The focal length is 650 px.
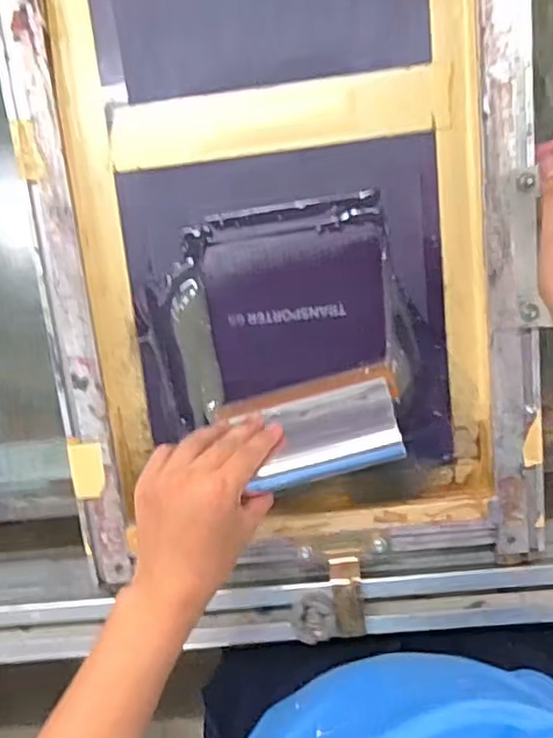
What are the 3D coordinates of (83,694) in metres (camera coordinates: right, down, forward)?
(-0.121, 0.204, 0.383)

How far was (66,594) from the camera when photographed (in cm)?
59.3

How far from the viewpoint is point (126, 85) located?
1.816 ft

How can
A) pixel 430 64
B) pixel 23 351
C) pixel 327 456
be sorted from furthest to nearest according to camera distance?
pixel 23 351, pixel 430 64, pixel 327 456

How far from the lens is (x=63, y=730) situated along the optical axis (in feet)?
1.212

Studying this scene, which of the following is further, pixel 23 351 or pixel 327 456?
pixel 23 351

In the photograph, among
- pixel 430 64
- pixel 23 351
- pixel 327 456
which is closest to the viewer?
pixel 327 456

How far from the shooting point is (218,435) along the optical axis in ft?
1.584

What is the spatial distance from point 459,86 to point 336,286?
0.174 meters

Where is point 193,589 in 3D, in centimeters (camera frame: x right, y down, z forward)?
(-5.5, 14.9, 41.8)

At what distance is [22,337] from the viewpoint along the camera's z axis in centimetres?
60.5

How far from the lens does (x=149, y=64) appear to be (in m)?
0.549

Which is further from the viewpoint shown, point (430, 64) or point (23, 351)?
point (23, 351)

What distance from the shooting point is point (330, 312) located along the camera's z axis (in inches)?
21.95

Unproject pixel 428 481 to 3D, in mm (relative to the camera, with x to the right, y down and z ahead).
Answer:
(134, 101, 559)

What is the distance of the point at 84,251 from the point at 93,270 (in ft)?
0.052

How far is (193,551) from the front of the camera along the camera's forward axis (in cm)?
41.9

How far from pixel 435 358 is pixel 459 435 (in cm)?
7.0

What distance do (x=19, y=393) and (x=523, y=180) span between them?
46.2 centimetres

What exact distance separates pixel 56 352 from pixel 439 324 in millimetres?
322

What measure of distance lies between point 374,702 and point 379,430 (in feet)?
0.617

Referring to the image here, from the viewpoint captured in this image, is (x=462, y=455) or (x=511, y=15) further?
(x=462, y=455)

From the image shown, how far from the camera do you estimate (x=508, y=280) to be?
20.11 inches
